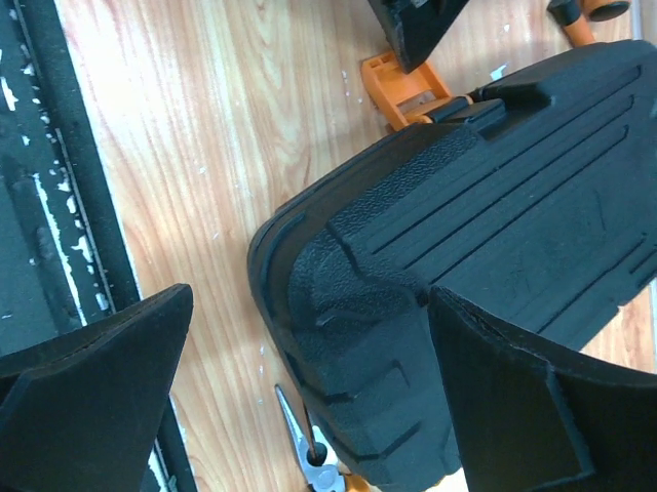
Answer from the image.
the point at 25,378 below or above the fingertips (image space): below
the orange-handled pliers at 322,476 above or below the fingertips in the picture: below
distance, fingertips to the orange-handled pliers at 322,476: 123 millimetres
